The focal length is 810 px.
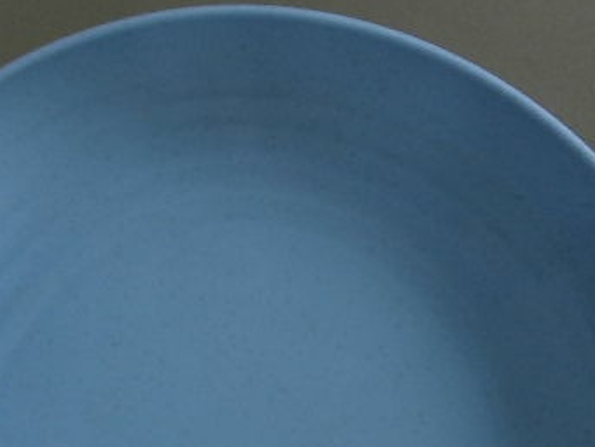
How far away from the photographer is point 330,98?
0.642 feet

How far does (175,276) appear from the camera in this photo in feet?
0.677

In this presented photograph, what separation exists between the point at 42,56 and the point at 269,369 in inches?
3.66

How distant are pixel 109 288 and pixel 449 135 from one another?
93mm

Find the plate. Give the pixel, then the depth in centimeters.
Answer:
[231,383], 20.1 centimeters

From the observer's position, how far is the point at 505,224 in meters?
0.192

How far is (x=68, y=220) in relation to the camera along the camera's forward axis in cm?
20.6

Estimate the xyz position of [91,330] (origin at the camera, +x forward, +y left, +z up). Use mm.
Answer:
(206, 53, -28)

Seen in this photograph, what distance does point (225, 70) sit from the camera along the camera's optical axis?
0.197 metres

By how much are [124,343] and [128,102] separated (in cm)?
6.1

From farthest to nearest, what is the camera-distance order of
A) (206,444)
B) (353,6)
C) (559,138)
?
(353,6) → (206,444) → (559,138)

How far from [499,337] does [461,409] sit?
0.020m

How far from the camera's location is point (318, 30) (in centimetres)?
18.7

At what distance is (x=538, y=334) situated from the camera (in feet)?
0.625

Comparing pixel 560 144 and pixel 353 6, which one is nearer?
pixel 560 144

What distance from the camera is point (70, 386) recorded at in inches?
8.02

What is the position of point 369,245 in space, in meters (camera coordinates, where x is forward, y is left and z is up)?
(0.202, -0.018, -0.006)

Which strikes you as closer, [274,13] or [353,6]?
[274,13]
